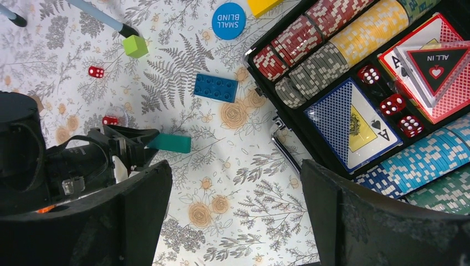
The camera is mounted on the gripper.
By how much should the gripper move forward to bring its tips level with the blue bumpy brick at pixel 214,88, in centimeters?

19.1 centimeters

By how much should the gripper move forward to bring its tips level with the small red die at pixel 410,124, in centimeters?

9.2 centimeters

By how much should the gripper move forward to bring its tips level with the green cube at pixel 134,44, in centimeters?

26.1 centimeters

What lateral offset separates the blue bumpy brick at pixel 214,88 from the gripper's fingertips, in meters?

left: 0.032 meters

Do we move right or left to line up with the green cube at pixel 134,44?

left

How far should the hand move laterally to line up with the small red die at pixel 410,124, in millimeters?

right: 188 millimeters

